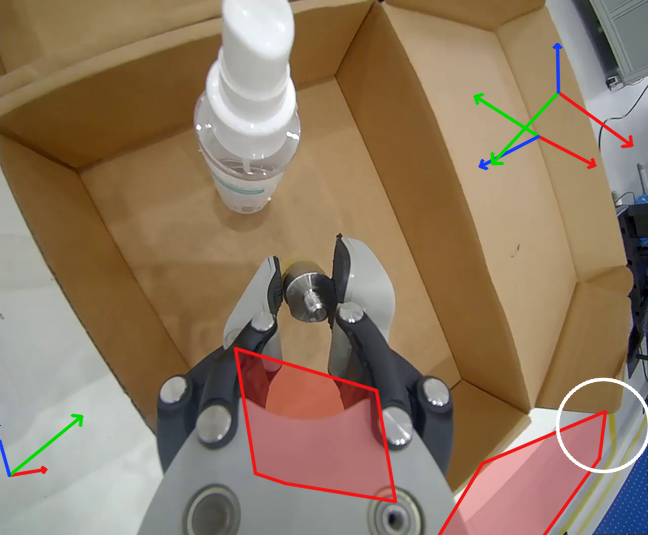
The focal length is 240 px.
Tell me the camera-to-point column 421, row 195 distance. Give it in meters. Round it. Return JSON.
{"result_m": 0.18}
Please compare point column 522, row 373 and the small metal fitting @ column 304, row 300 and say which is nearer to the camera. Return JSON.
{"result": "small metal fitting @ column 304, row 300"}
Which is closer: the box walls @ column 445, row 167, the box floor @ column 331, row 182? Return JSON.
{"result": "box walls"}
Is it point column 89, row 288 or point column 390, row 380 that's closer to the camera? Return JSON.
{"result": "point column 390, row 380"}
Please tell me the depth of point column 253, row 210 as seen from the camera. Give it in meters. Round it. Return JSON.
{"result_m": 0.17}
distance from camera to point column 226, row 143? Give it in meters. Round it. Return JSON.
{"result_m": 0.08}
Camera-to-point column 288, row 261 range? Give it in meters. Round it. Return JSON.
{"result_m": 0.19}
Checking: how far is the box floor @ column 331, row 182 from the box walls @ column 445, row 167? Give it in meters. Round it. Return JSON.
{"result_m": 0.08}
